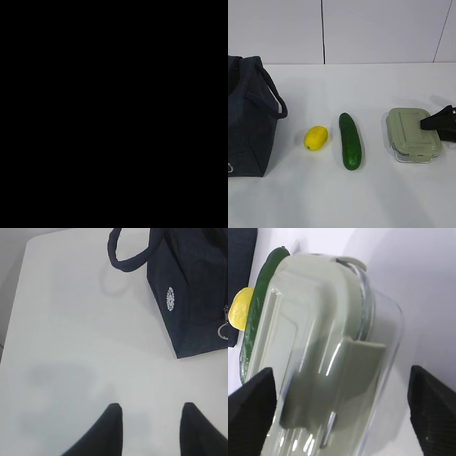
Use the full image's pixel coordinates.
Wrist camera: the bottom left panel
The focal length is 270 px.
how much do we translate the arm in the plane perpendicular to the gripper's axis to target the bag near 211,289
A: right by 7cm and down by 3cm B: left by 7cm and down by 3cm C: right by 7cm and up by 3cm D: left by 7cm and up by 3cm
C
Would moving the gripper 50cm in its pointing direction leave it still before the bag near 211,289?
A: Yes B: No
B
